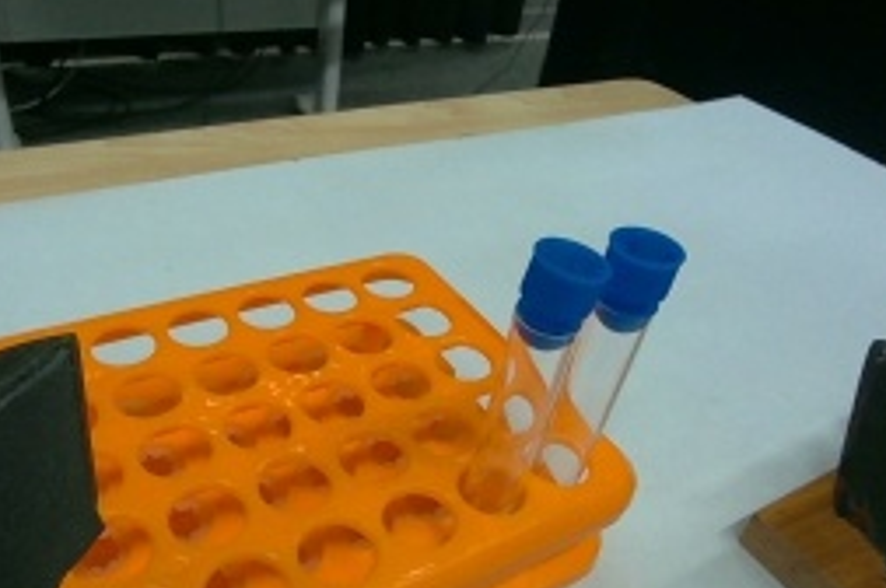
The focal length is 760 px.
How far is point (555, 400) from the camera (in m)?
0.175
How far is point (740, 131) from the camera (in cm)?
55.5
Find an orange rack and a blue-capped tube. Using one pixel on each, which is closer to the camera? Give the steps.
Orange rack: at (295, 565), depth ≈ 17.1 cm
Blue-capped tube: at (565, 281), depth ≈ 14.8 cm
Depths: 14.8 < 17.1
Closer to the camera: blue-capped tube
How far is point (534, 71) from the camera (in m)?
2.499
